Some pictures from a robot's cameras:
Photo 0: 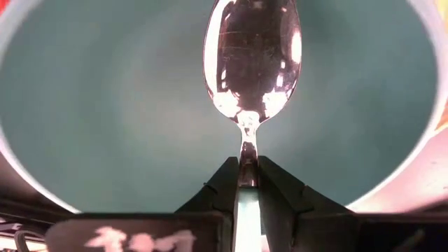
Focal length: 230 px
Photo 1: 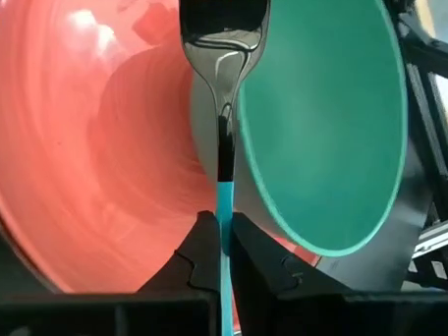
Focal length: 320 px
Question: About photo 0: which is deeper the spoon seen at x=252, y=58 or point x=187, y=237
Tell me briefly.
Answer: The spoon seen at x=252, y=58, by depth.

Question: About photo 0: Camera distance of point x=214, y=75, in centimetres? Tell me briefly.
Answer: About 9.8 cm from the camera.

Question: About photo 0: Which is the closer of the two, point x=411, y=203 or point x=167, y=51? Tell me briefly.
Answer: Looks like point x=167, y=51.

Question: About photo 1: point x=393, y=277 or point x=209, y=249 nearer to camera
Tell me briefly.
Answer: point x=209, y=249

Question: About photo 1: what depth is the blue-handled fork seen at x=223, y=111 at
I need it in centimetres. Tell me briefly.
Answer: Close to 9.4 cm.

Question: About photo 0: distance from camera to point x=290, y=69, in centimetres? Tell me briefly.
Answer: 9.6 cm or so.

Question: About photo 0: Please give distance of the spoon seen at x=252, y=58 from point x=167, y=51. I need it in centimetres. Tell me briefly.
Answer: 7.9 cm

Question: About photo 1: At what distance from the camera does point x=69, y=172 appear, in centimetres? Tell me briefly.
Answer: 13.8 cm or so.

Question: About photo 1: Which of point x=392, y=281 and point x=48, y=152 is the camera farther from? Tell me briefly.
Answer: Probably point x=392, y=281.

